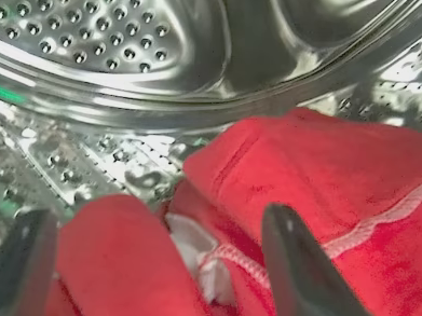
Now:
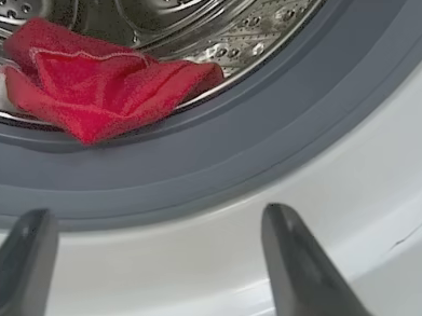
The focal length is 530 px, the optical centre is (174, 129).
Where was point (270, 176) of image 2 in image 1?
out of view
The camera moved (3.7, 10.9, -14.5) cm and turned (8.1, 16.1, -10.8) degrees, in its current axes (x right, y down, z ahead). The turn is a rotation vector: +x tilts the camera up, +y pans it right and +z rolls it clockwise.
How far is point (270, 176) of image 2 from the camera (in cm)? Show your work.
Same point in image 1: out of view, so can't triangulate
Depth by eye ≈ 26.1 cm
